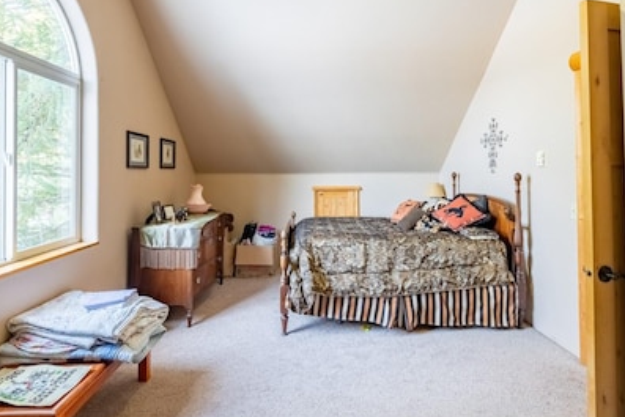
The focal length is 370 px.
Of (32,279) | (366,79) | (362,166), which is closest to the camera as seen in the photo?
(32,279)

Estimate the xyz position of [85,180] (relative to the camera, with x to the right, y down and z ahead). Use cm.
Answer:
(-156, -22, 257)

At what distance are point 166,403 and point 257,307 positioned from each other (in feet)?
4.84

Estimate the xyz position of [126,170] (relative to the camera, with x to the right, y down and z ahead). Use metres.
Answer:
(-1.50, -0.33, 3.01)

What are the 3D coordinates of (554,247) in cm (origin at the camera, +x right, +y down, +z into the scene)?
(174, 26, 270)

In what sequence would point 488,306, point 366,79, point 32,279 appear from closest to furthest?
point 32,279, point 488,306, point 366,79

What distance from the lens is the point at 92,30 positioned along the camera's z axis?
2433mm

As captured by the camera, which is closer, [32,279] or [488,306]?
[32,279]

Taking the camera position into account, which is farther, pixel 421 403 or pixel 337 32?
pixel 337 32

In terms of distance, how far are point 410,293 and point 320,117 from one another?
2141mm

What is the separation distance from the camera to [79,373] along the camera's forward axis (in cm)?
172

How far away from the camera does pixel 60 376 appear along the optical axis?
1699 mm

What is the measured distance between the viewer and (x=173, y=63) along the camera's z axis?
3.47 metres

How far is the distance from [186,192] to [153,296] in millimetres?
1800

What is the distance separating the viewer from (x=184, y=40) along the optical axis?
3252 millimetres

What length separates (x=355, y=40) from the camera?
10.7 feet

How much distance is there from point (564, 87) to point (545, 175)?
0.64m

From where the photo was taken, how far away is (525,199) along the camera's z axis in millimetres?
2991

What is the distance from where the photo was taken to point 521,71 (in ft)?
9.62

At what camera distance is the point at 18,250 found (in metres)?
2.05

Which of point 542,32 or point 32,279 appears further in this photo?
point 542,32

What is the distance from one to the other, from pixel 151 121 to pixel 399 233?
2.52 meters

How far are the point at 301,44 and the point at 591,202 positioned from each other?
8.92 ft
